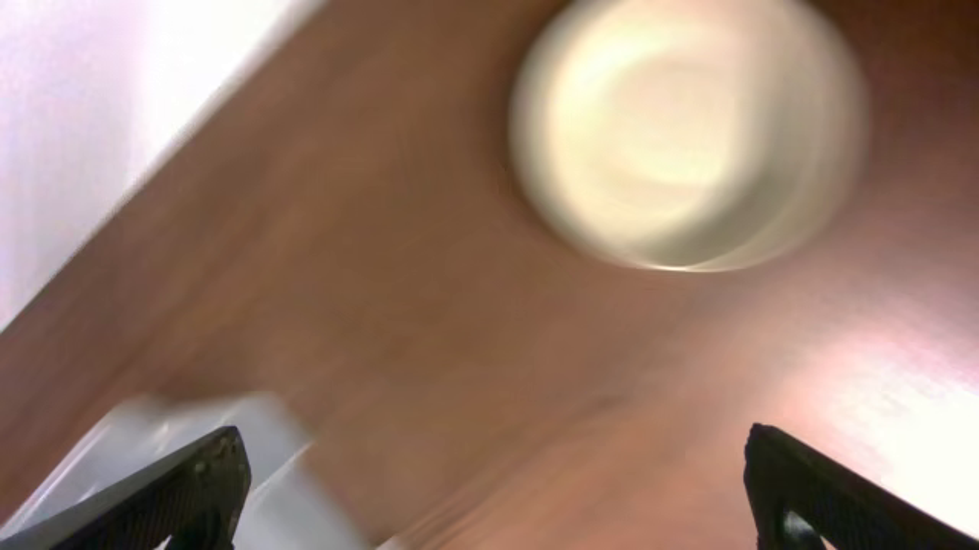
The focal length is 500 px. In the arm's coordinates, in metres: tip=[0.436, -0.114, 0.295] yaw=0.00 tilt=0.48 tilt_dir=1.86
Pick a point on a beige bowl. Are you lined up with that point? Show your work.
Beige bowl: at (689, 124)
Spot straight below the gripper: (542, 328)
Offset right in the image ≈ 0.112 m
Offset up in the image ≈ 0.158 m
Image right, in the arm's axes = (cos(yaw), sin(yaw)) = (cos(0.00), sin(0.00)) = (1.000, 0.000)
Image up, in the arm's axes = (-sin(yaw), cos(yaw)) = (0.000, 1.000)
Move = offset right × image right + offset up × image up = 0.112 × (1.000, 0.000) + 0.158 × (0.000, 1.000) = (0.112, 0.158) m
Target = tip + move = (0.436, -0.114) + (0.112, 0.158) = (0.548, 0.044) m
Distance to move = √(0.112² + 0.158²) = 0.194 m
Lined up (within 0.02 m)? 0.194 ≥ 0.02, so no
